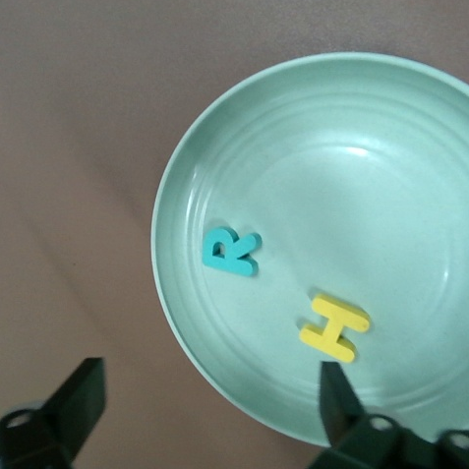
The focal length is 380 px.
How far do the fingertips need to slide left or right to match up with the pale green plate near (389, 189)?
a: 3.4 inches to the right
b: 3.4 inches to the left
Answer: a: 3.4 inches to the right
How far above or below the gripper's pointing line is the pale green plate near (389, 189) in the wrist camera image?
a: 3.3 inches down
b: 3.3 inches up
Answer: b: 3.3 inches up
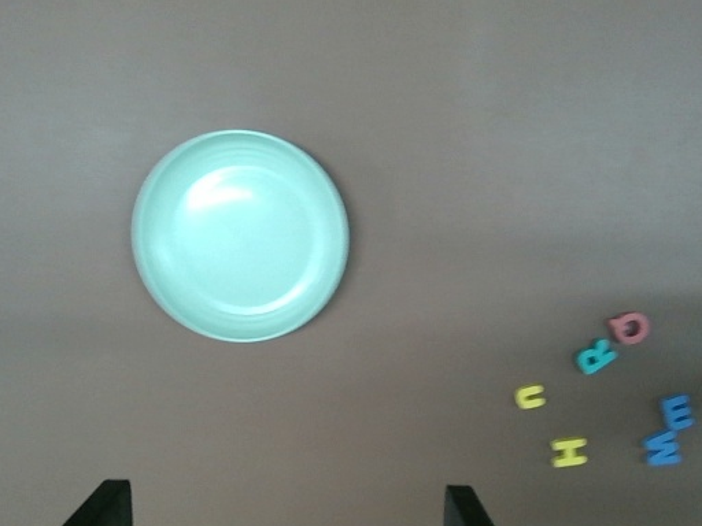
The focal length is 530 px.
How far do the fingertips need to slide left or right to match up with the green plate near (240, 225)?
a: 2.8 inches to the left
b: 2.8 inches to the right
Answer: a: 2.8 inches to the left
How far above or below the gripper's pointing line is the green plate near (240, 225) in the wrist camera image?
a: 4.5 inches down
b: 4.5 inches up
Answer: b: 4.5 inches up
